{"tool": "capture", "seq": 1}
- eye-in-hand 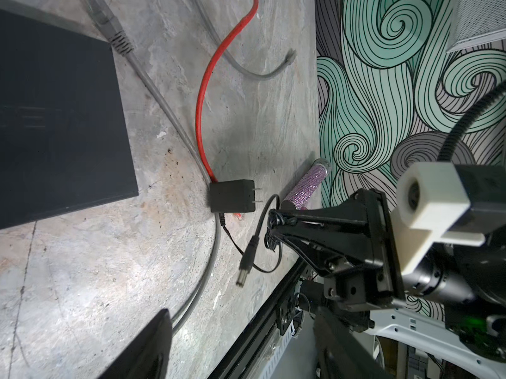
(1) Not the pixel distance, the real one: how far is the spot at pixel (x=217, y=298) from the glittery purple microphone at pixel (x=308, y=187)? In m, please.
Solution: I'd say 0.284 m.
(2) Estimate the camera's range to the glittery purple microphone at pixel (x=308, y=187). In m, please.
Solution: Roughly 0.462 m.
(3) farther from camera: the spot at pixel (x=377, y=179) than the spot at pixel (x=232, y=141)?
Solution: Yep
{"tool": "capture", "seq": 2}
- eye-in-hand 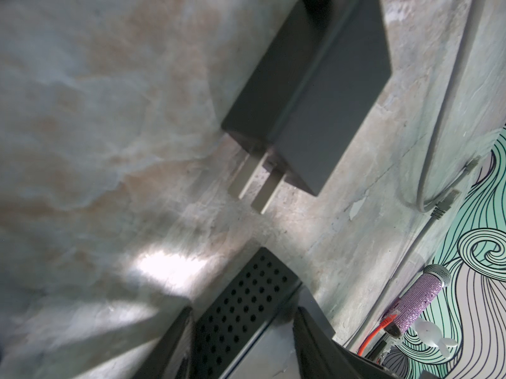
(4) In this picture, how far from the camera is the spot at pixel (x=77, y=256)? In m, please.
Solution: 0.057 m from the camera.
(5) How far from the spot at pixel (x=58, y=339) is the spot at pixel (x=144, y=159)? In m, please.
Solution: Around 0.059 m, point to point.
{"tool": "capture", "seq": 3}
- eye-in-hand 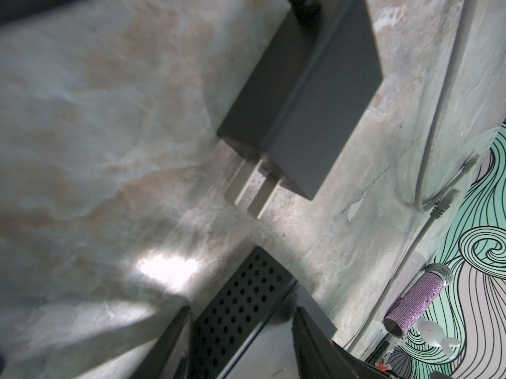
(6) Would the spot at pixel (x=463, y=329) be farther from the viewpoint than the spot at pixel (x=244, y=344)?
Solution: Yep
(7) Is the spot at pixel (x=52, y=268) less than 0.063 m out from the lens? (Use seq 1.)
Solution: Nope
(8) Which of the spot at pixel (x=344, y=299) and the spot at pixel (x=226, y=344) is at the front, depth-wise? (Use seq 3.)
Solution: The spot at pixel (x=226, y=344), it seems.
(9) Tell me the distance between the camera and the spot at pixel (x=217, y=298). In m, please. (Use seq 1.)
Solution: It's 0.276 m away.
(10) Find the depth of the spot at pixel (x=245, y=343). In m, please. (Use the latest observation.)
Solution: Approximately 0.085 m.
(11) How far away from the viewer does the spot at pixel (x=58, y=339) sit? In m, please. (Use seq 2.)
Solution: It's about 0.061 m away.
